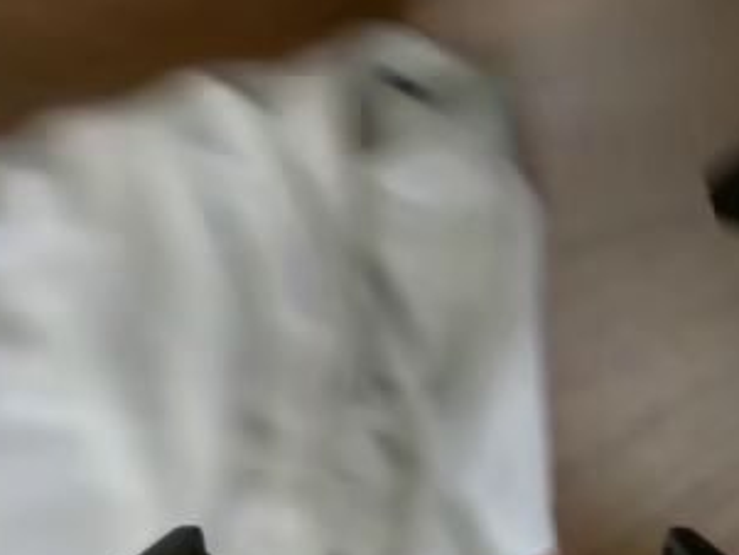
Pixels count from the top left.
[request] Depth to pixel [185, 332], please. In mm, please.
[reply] Depth: 234 mm.
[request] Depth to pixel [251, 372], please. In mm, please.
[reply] Depth: 244 mm.
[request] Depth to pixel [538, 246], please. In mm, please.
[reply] Depth: 280 mm.
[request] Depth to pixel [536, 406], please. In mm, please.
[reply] Depth: 289 mm.
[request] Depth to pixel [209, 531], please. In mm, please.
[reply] Depth: 246 mm.
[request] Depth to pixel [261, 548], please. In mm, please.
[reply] Depth: 252 mm.
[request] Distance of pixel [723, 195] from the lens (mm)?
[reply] Looks like 205 mm.
